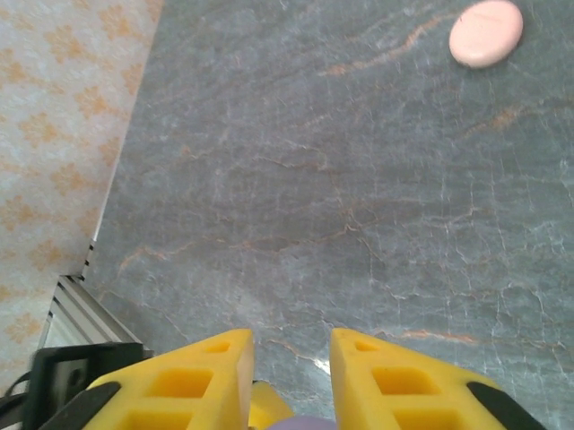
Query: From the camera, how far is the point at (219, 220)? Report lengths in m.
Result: 0.427 meters
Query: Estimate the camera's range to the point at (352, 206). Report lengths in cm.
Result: 32.6 centimeters
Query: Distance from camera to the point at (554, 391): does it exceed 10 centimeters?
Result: yes
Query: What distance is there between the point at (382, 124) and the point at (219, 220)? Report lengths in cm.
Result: 22.1 centimeters
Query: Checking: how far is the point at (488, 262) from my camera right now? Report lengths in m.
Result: 0.256 meters
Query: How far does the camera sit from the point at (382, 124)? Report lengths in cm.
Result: 32.1 centimeters
